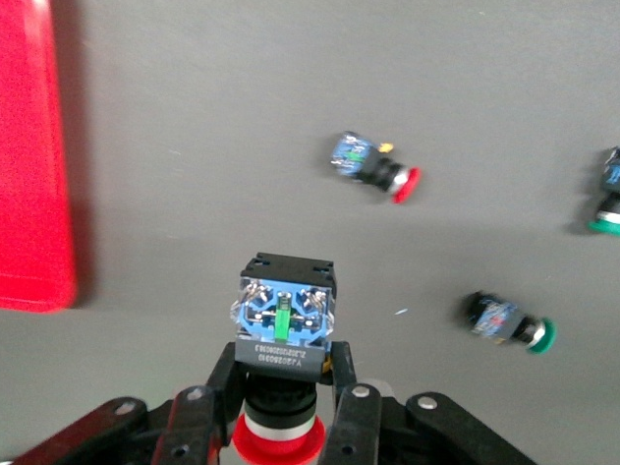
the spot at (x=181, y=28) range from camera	328mm
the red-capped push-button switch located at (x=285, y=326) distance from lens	135mm
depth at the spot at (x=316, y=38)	327mm
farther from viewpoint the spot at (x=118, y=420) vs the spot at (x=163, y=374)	the spot at (x=163, y=374)
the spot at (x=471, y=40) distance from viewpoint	323mm
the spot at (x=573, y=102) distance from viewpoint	335mm
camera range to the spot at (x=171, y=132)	355mm
